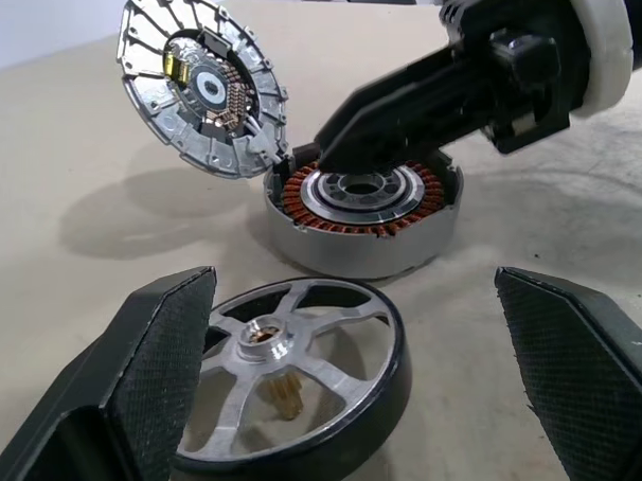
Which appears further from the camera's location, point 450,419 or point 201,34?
point 201,34

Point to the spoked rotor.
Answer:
[289, 382]

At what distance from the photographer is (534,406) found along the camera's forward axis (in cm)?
8.5

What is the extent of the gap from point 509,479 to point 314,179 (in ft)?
0.485

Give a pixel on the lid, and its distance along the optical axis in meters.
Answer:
[204,90], 0.199 meters

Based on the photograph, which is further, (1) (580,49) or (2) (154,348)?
(1) (580,49)

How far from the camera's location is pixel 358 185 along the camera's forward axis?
0.205 meters

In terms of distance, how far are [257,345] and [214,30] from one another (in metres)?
0.165

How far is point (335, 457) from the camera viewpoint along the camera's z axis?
98 millimetres

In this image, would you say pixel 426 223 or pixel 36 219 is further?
pixel 36 219

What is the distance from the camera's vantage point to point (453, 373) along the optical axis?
0.145m

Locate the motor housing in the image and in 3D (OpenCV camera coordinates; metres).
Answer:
(362,207), at (0.019, -0.015, 0.189)

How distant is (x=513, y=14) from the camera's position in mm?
144

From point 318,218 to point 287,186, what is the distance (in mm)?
33

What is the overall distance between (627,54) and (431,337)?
12.0 cm

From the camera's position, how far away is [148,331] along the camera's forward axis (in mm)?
68

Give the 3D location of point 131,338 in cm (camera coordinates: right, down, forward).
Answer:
(-3.0, 1.6, 6.6)

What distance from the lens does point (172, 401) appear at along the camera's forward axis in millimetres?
76

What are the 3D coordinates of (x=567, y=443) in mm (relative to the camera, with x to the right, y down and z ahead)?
(44, 36, 73)

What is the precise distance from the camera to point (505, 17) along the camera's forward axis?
0.475 ft
